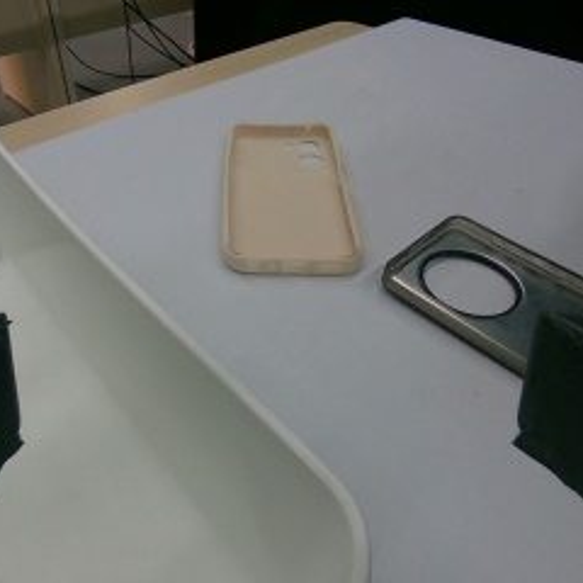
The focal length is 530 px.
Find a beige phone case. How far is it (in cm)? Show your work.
Position in the image: (290, 197)
Edges: (222, 200), (348, 200)
Size in the image = 348 - 222 = 126 px
True size ≈ 8.5 cm
Depth = focal length * true size / size in the image = 530 * 8.5 / 126 = 35.8 cm
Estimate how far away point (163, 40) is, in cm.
183.8
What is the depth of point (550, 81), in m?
0.495
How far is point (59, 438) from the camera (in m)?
0.224
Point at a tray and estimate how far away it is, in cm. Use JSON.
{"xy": [112, 292], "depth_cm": 17.1}
